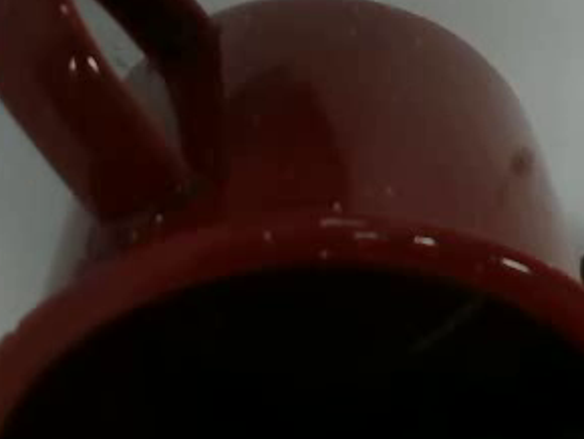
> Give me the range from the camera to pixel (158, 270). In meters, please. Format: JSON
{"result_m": 0.127}
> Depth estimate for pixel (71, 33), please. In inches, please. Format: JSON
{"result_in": 5.2}
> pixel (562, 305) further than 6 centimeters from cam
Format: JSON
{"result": true}
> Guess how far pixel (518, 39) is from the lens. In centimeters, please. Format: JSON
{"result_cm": 25.0}
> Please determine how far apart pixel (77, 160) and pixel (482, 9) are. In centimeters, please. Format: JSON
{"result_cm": 13.7}
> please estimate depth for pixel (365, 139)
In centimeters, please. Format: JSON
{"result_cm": 14.8}
